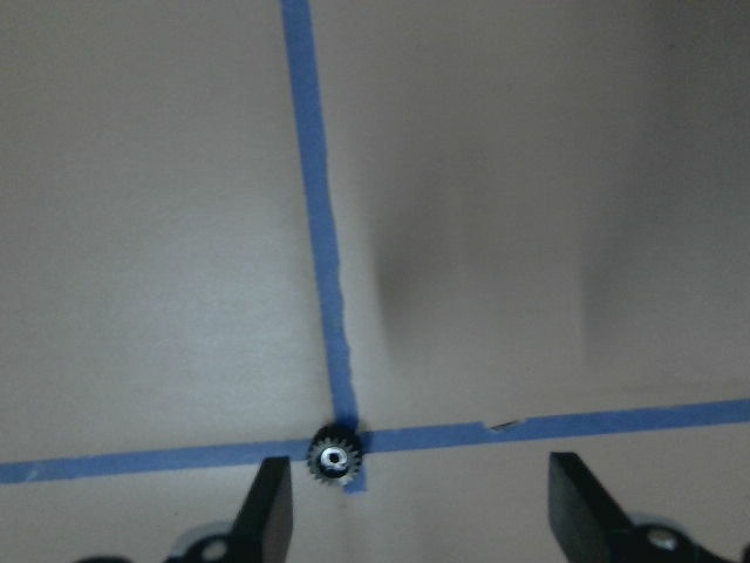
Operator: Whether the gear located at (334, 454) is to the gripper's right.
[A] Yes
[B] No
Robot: [B] No
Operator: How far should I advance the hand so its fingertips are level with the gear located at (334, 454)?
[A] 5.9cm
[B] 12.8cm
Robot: [A] 5.9cm
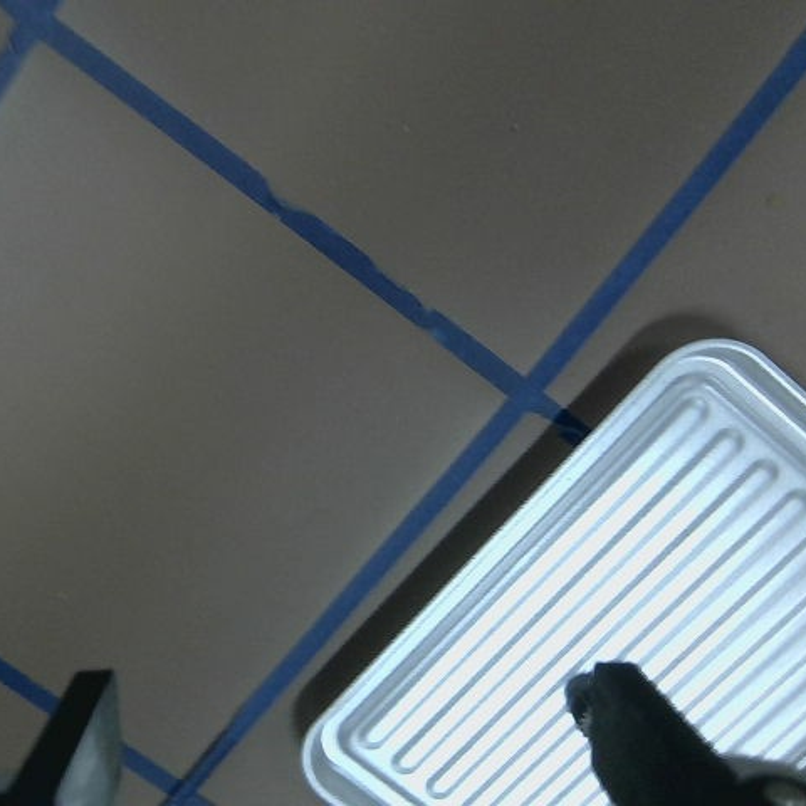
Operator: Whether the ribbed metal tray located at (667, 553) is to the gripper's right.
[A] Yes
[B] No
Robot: [A] Yes
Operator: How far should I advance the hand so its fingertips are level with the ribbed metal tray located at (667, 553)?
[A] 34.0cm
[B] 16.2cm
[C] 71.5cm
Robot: [B] 16.2cm
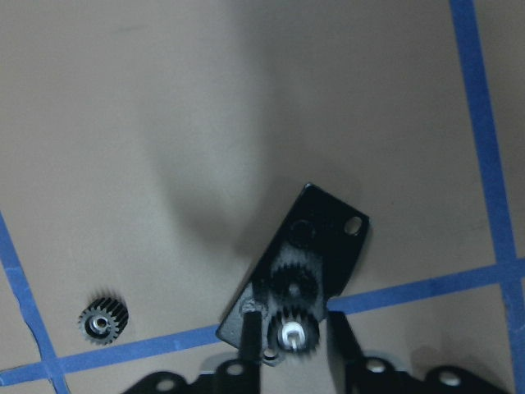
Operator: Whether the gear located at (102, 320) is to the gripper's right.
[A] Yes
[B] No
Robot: [B] No
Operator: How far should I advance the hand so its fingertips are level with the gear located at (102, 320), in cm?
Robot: 2.8cm
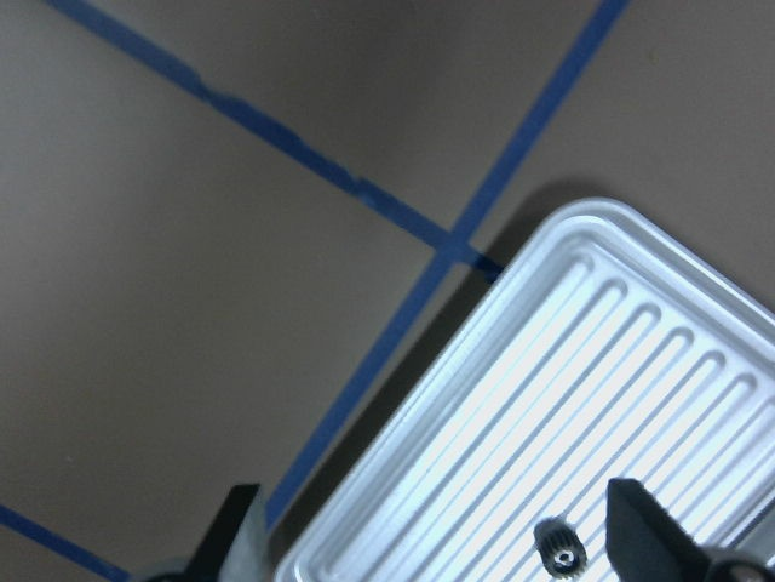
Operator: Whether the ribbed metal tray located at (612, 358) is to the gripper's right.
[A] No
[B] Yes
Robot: [B] Yes
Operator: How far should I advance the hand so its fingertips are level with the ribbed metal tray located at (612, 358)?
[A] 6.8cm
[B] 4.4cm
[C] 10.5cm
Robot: [C] 10.5cm
